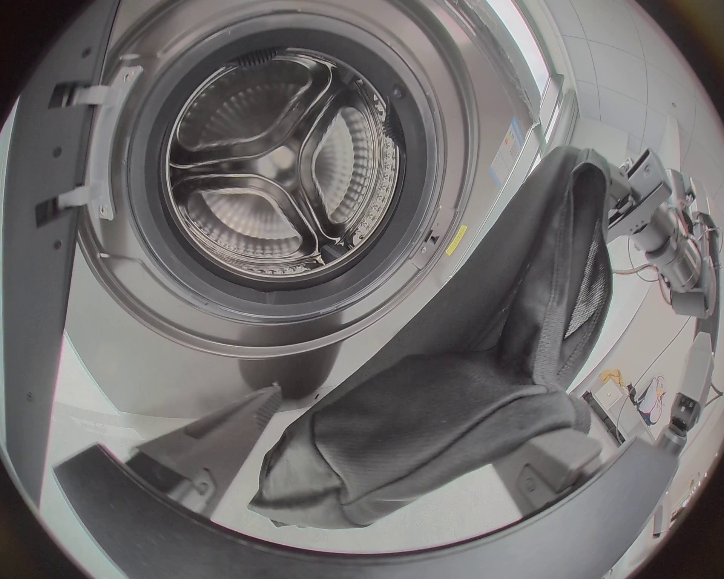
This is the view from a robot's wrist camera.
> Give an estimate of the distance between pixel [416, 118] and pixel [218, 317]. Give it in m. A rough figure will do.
Somewhere around 0.31 meters.
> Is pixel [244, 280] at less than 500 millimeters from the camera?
yes
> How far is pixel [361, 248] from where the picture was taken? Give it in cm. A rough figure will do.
31 centimeters, roughly.
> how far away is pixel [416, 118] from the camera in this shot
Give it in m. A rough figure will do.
I'd say 0.16 meters.
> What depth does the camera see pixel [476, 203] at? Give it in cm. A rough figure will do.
Close to 27 centimeters.
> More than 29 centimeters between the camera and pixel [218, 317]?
no
